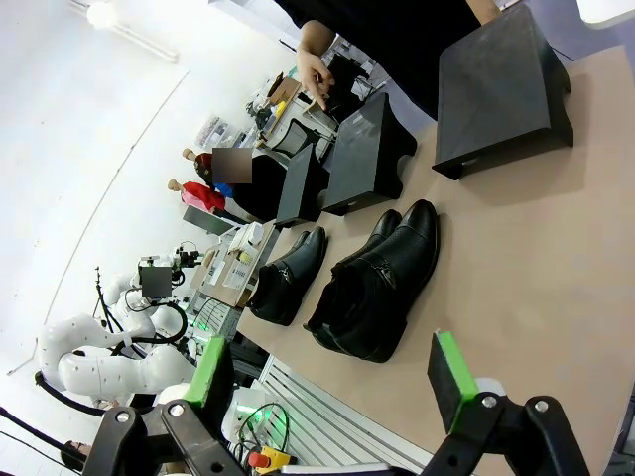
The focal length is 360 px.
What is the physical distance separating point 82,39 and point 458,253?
5.890 meters

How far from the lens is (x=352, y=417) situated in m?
0.719

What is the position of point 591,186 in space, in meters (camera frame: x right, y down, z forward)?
(0.315, -0.066, 0.324)

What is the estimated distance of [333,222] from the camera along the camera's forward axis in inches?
37.23

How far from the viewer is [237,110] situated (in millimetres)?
5137

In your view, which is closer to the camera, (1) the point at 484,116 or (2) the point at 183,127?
(1) the point at 484,116

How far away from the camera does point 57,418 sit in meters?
3.692

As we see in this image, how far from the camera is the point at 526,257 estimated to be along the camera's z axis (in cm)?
37.4

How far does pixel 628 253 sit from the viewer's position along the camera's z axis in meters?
0.255

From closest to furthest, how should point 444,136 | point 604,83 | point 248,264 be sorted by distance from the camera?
point 604,83
point 444,136
point 248,264

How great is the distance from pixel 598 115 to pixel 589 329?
11.21 inches

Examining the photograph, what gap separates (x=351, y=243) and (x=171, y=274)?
685mm

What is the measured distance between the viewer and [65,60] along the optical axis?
3.803 m

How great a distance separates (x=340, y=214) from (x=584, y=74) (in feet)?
2.133

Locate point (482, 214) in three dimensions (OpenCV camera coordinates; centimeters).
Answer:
(23.5, -4.2, 47.4)

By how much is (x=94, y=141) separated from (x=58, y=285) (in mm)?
2041

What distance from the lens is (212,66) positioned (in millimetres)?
4728

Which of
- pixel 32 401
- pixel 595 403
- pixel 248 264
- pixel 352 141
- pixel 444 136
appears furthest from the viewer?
pixel 32 401

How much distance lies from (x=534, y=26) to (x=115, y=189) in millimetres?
5056

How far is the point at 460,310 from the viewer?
1.407ft

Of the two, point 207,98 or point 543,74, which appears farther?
point 207,98

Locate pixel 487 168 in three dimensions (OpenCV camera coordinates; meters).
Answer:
(0.264, -0.119, 0.509)

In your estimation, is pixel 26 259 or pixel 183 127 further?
pixel 183 127
